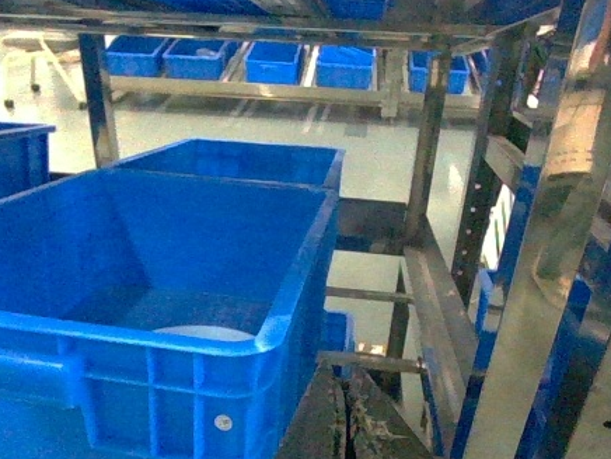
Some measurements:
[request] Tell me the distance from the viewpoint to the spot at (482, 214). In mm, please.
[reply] 1092 mm.
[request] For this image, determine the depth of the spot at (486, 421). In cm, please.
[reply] 40.3 cm.
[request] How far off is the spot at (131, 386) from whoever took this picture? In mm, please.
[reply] 305 mm.
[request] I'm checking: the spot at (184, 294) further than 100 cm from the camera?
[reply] No.
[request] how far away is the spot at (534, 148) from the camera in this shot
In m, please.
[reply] 0.332 m.
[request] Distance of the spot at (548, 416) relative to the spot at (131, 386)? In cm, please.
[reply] 35.4 cm.
